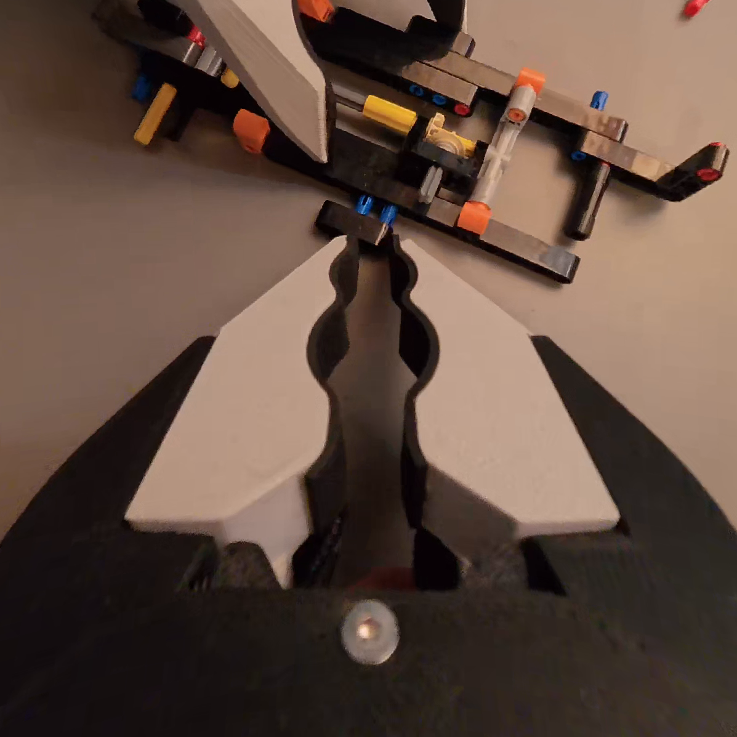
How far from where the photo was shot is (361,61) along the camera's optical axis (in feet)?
0.48

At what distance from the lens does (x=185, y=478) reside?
7.2 centimetres

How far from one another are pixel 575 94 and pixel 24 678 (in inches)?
7.60

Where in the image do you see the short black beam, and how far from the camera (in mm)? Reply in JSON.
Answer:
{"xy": [351, 222], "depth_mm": 146}

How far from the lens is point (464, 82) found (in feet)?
0.48

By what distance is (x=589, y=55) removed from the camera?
0.16 meters

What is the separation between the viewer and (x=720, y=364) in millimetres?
152

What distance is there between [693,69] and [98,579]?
0.22 meters

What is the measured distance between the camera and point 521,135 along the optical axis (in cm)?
15.6

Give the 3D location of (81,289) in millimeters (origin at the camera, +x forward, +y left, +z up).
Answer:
(148, 86, 25)

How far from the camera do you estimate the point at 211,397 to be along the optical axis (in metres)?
0.08

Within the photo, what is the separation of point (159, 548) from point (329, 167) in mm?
117

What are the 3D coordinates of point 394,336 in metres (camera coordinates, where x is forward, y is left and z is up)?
(0.150, -0.008, 0.011)

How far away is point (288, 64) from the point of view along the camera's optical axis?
0.363ft

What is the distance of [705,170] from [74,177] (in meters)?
0.19
